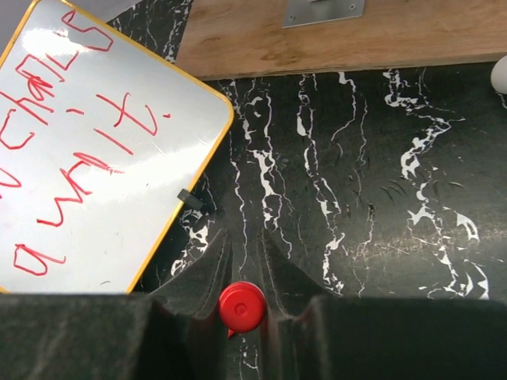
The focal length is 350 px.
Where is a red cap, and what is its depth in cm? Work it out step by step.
Position in the image: (241, 298)
Edge pixels: (239, 281), (245, 331)
Size in the image = sqrt((245 - 239)^2 + (331 - 281)^2) = 50 px
Actual size: about 1.4 cm
Depth = focal length * actual size / size in the image = 350 * 1.4 / 50 = 9.8 cm
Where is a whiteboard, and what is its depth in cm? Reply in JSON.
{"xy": [96, 127], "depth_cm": 41.3}
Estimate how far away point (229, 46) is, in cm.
47.2
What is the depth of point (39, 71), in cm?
41.1
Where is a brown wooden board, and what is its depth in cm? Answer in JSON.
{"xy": [413, 31], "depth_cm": 35.3}
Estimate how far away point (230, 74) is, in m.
0.459
